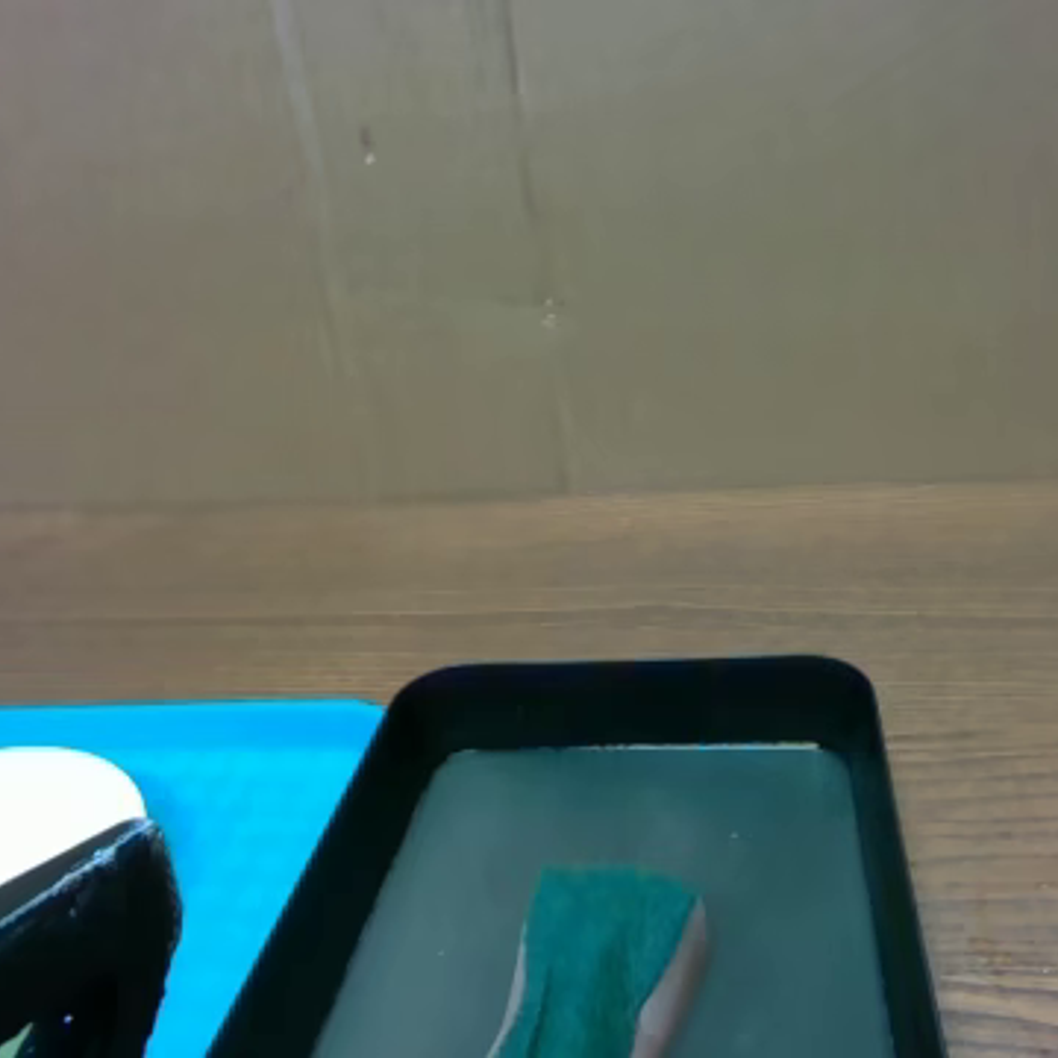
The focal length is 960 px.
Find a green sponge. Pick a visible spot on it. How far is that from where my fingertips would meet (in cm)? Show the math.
Where the fingertips would meet: pixel (624, 875), depth ≈ 9.5 cm
Green sponge: pixel (612, 953), depth ≈ 27.6 cm
Ahead = object depth − fingertip depth = 27.6 − 9.5 = 18.1 cm
Right of the fingertips ≈ -0.4 cm
Down from the fingertips ≈ 9.0 cm
Distance = √(ahead² + right² + down²) = √(18.1² + (-0.4)² + 9.0²) = 20.2 cm
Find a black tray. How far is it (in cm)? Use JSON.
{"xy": [724, 789], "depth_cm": 37.1}
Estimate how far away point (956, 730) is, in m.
0.391
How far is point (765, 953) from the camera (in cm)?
30.1
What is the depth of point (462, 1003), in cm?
29.7
